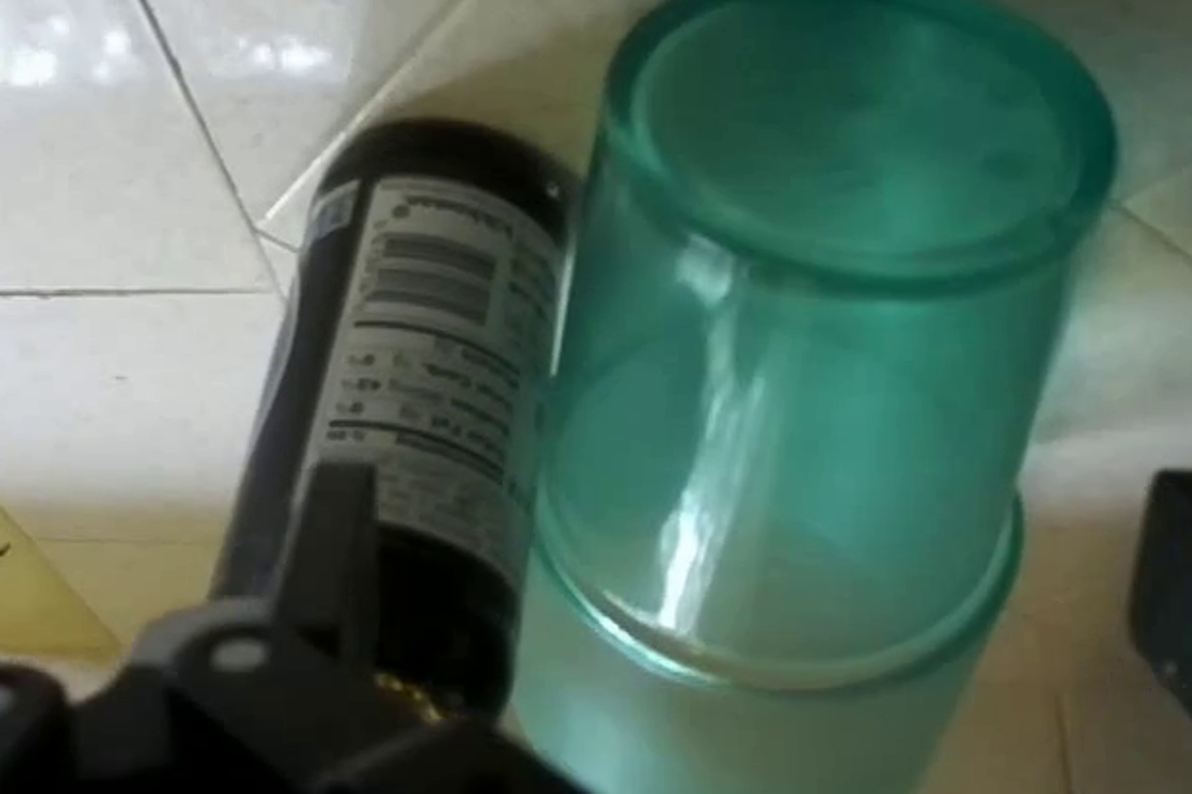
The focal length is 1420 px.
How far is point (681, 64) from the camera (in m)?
0.196
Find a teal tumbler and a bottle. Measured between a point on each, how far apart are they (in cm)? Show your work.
Teal tumbler: at (796, 383), depth ≈ 18.8 cm
Bottle: at (435, 383), depth ≈ 20.2 cm
Gap in the image plane ≈ 4.8 cm
Depth gap = 20.2 - 18.8 = 1.4 cm
Total distance = √(gap in the image plane² + depth gap²) = √(4.8² + 1.4²) = 5.0 cm
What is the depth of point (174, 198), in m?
0.260
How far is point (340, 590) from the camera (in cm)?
12.9
